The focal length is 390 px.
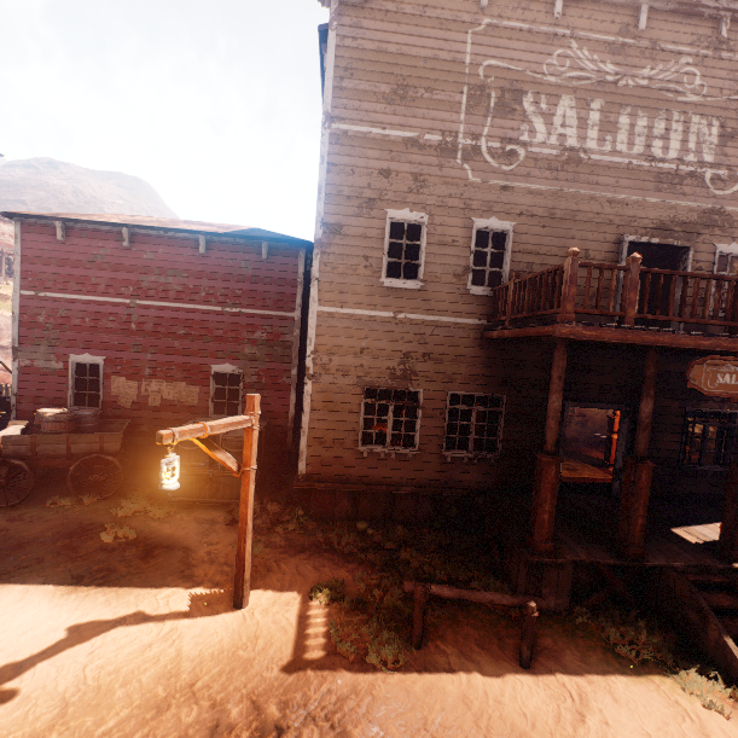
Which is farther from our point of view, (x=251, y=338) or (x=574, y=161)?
(x=251, y=338)

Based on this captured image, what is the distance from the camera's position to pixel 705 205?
9.36m

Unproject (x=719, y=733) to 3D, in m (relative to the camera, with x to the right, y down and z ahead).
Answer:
(4.16, 4.34, 4.65)

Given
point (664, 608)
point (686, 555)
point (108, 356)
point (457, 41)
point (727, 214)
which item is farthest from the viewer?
point (108, 356)

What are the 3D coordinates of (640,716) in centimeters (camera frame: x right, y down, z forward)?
(332, 426, 477)

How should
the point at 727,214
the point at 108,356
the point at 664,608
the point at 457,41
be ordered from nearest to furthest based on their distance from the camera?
1. the point at 664,608
2. the point at 457,41
3. the point at 727,214
4. the point at 108,356

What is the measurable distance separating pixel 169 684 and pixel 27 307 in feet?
36.6

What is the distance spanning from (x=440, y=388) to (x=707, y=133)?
871 centimetres

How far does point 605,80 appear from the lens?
896 centimetres

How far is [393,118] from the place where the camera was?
28.3 ft

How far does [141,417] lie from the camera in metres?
11.4

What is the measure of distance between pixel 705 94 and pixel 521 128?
4.54m

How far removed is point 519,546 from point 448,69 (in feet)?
32.7

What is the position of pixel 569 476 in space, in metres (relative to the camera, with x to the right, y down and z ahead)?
(5.70, 3.07, 11.09)

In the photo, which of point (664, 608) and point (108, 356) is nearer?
point (664, 608)

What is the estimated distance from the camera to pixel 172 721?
4.22 meters

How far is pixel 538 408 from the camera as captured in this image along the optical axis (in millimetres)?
9355

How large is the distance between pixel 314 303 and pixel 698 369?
7031 millimetres

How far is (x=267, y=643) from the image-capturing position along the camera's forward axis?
5.43 m

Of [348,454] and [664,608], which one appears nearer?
[664,608]

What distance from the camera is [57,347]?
36.3ft

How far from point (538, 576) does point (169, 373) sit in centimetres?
1054

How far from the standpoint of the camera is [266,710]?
4.43 m
